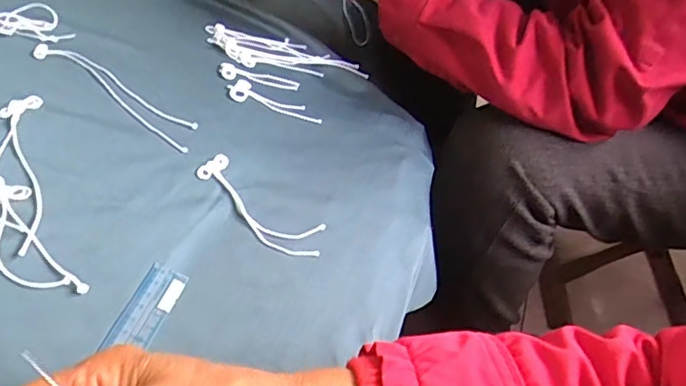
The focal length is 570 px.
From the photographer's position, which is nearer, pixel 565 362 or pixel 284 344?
pixel 565 362

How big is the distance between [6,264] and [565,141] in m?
0.487

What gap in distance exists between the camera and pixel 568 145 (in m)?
0.557

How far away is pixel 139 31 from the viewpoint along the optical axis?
596mm

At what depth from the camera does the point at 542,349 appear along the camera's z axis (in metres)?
0.303

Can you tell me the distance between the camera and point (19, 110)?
0.485 meters

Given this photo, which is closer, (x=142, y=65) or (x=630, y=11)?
(x=630, y=11)

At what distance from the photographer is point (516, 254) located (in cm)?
59.8

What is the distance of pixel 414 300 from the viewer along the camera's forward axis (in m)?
0.564

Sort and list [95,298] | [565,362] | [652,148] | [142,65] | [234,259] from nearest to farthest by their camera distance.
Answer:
1. [565,362]
2. [95,298]
3. [234,259]
4. [142,65]
5. [652,148]

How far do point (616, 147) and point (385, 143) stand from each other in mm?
248

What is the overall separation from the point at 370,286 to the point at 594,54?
0.288m

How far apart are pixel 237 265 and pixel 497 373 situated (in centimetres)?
20.6

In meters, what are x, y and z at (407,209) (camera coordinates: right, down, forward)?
(0.055, 0.014, 0.480)

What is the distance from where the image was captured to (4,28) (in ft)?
1.850

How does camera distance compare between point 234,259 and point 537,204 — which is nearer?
point 234,259

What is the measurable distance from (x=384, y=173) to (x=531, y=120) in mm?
155

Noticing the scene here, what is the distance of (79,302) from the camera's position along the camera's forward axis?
37.4cm

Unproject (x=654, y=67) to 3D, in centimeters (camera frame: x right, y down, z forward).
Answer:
(27.3, -11.0, 49.8)

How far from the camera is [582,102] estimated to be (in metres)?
0.543

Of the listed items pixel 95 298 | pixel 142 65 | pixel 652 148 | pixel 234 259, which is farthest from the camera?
pixel 652 148

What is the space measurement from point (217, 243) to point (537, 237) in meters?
0.337

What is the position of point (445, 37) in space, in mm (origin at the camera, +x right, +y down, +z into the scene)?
(97, -148, 538)
